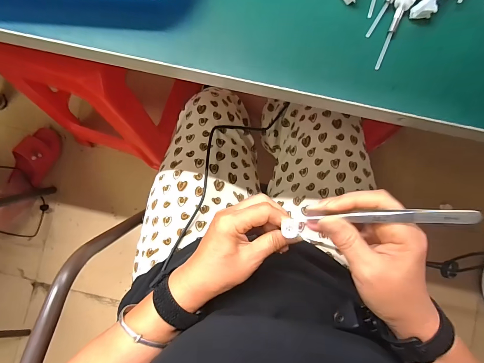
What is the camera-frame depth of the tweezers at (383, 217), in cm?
22.1
